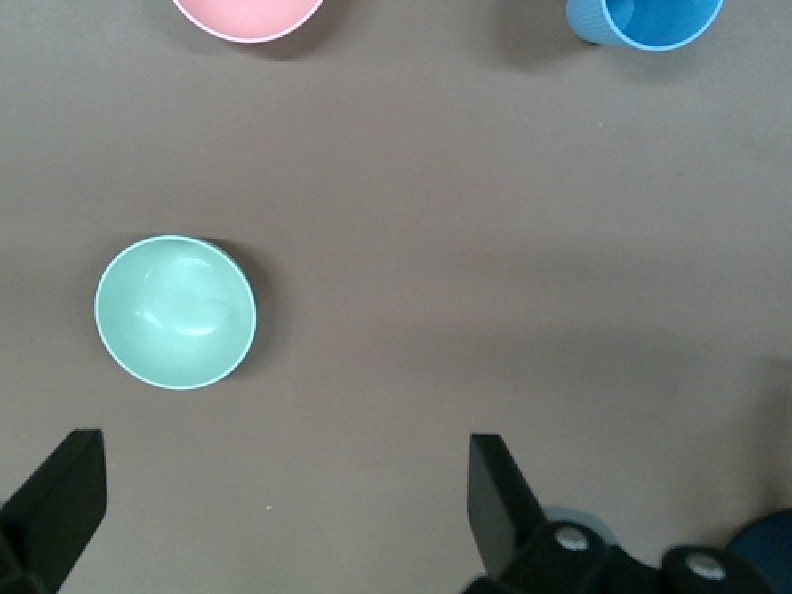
- Is the green bowl's width bigger than 27 centimetres?
A: Yes B: No
- B
- What's the camera depth reading for the green bowl?
A: 27 centimetres B: 115 centimetres C: 56 centimetres D: 13 centimetres
- C
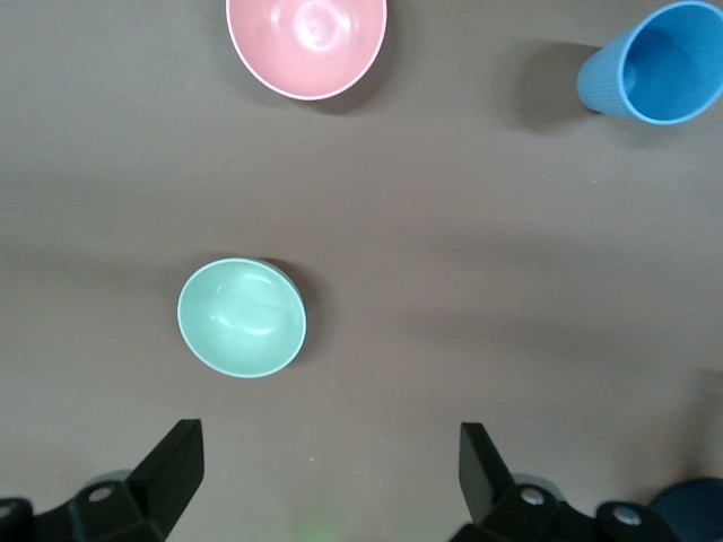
- What's the camera depth reading for the green bowl?
A: 50 centimetres B: 110 centimetres C: 74 centimetres D: 34 centimetres
- A
